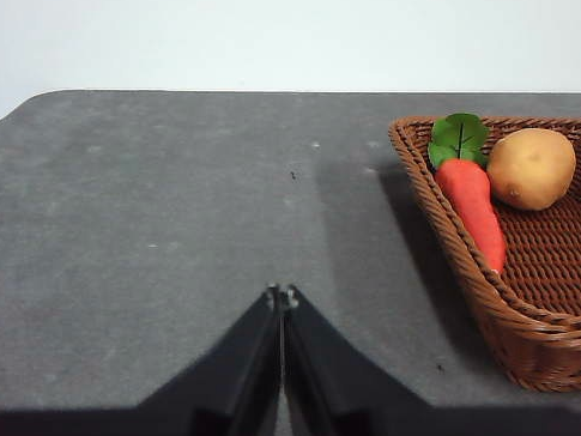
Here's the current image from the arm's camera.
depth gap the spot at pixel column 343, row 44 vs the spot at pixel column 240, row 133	4.4 in.
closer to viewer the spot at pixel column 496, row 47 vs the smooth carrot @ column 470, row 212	The smooth carrot @ column 470, row 212.
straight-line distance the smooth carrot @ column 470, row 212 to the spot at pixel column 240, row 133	12.0 in.
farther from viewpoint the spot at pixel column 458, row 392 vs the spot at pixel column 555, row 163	The spot at pixel column 555, row 163.
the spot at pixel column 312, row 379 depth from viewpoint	3.5 in.
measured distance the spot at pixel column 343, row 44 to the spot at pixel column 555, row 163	15.1 in.
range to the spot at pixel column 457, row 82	30.0 in.
